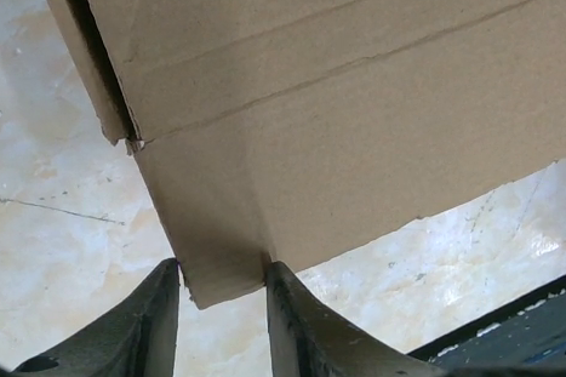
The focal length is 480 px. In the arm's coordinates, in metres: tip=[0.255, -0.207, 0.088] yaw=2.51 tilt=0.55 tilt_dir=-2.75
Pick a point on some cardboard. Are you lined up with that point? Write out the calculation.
Cardboard: pixel (314, 85)
Going straight down, the gripper lands at: (228, 273)
Error right in the picture ~ 0.024 m
Error up in the picture ~ 0.056 m
Picture right, in the arm's axes = (cos(yaw), sin(yaw)) = (cos(2.51), sin(2.51)) = (-0.807, 0.590)
Picture up, in the arm's axes = (-sin(yaw), cos(yaw)) = (-0.590, -0.807)
Move = error right * picture right + error up * picture up = 0.024 * (-0.807, 0.590) + 0.056 * (-0.590, -0.807) = (-0.052, -0.031) m
Target = tip + move = (0.255, -0.207) + (-0.052, -0.031) = (0.203, -0.238) m
Distance to move = sqrt((-0.052)**2 + (-0.031)**2) = 0.061 m
Lined up (within 0.02 m)? 0.061 >= 0.02, so no
